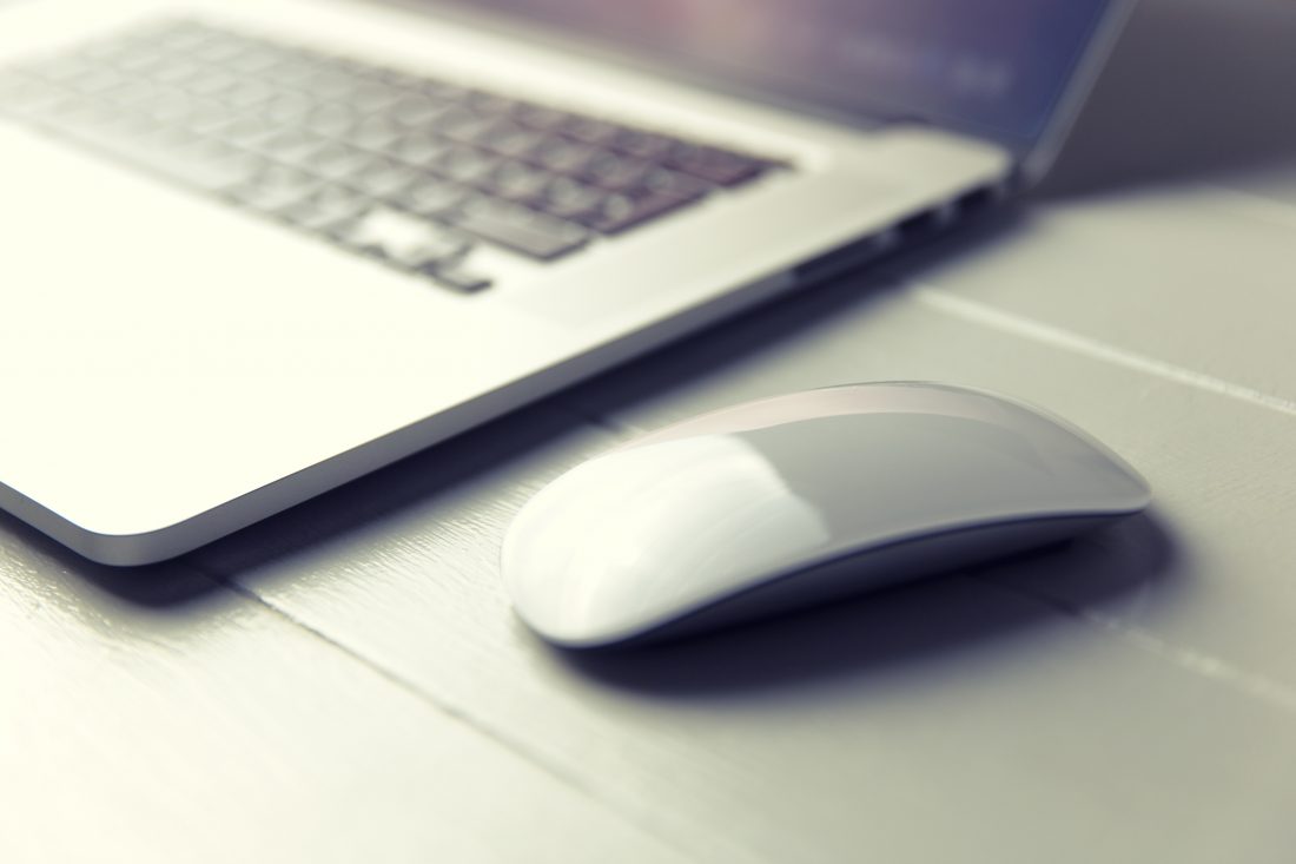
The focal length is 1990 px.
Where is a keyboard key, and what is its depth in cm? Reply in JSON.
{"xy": [520, 229], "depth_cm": 45.7}
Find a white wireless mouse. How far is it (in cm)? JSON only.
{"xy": [802, 507], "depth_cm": 33.3}
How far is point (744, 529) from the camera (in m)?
0.330
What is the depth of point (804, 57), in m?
0.575
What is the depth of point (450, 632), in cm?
34.7
